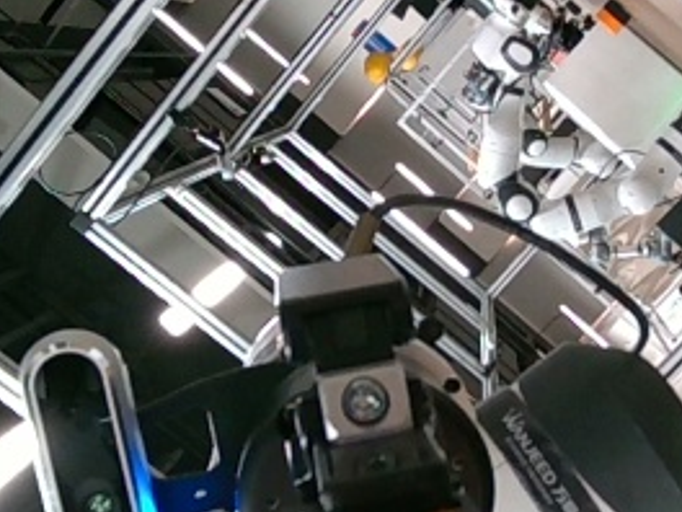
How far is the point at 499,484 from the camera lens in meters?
0.387

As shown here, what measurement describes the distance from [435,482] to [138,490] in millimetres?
110

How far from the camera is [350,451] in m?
0.228

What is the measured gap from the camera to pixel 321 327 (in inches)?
9.59

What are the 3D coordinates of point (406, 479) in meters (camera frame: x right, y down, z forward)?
(0.015, 0.051, 0.225)

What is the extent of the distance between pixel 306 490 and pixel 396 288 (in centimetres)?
5.3

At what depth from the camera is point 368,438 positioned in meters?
0.229

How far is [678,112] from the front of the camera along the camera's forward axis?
2.571 m

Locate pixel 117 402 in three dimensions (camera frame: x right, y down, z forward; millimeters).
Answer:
(-63, 42, 297)

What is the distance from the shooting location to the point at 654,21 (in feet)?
7.778

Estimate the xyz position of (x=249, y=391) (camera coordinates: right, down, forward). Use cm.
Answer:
(-2.6, 4.1, 30.6)

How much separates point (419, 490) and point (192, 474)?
4.27 inches

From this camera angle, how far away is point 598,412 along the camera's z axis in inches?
15.24

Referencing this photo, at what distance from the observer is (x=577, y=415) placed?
1.276ft

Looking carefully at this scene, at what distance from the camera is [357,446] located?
0.751 feet
